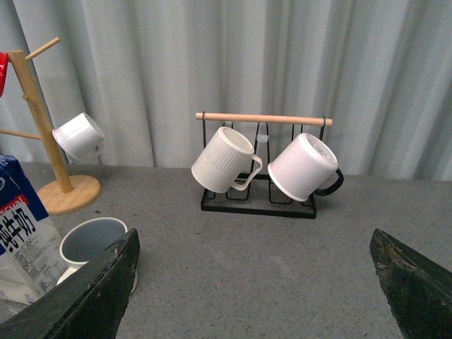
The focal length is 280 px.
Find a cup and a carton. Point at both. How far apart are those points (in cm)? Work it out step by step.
Cup: pixel (228, 152), depth ≈ 47.0 cm
Carton: pixel (32, 263), depth ≈ 33.6 cm
Gap in the image plane ≈ 27.8 cm
Depth gap = 47.0 - 33.6 = 13.4 cm
Straight-line distance = √(gap in the image plane² + depth gap²) = √(27.8² + 13.4²) = 30.9 cm
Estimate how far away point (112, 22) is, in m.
0.53
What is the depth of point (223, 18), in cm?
54.7
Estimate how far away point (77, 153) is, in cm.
53.8
